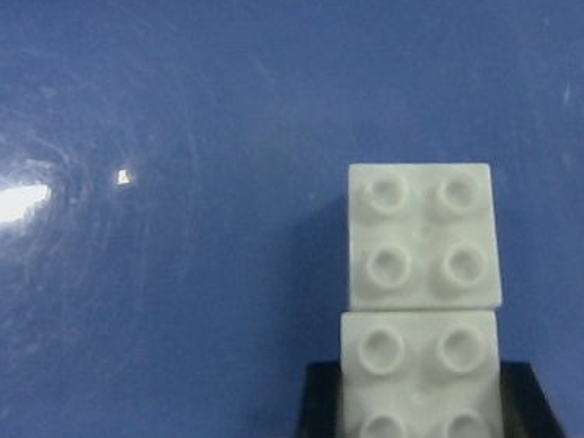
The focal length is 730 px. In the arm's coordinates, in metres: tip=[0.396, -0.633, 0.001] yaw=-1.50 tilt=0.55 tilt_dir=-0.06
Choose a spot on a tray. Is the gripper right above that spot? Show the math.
Tray: at (173, 49)
Going straight down, the gripper lands at: (419, 408)
Gap right in the picture ≈ -0.061 m
Gap up in the picture ≈ 0.091 m
Picture right, in the arm's axes = (cos(yaw), sin(yaw)) = (cos(-1.50), sin(-1.50)) = (0.071, -0.997)
Picture up, in the arm's axes = (-sin(yaw), cos(yaw)) = (0.997, 0.071)
Move = gap right * picture right + gap up * picture up = -0.061 * (0.071, -0.997) + 0.091 * (0.997, 0.071) = (0.086, 0.067) m
New position = tip + move = (0.396, -0.633) + (0.086, 0.067) = (0.482, -0.566) m
Length of the move = sqrt(0.086^2 + 0.067^2) = 0.109 m
Lined up (within 0.02 m)? 0.109 >= 0.02, so no
